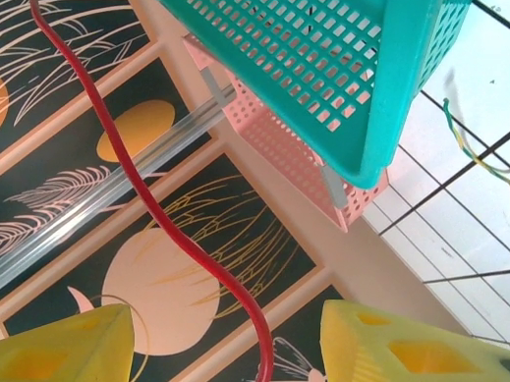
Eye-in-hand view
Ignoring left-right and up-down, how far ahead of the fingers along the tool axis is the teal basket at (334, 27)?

The teal basket at (334, 27): 244 mm.

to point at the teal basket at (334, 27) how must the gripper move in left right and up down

Just 85 mm right and 44 mm up.

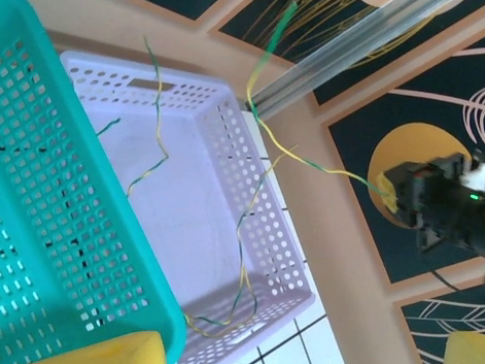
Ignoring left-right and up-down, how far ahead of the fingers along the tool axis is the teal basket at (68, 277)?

The teal basket at (68, 277): 226 mm.

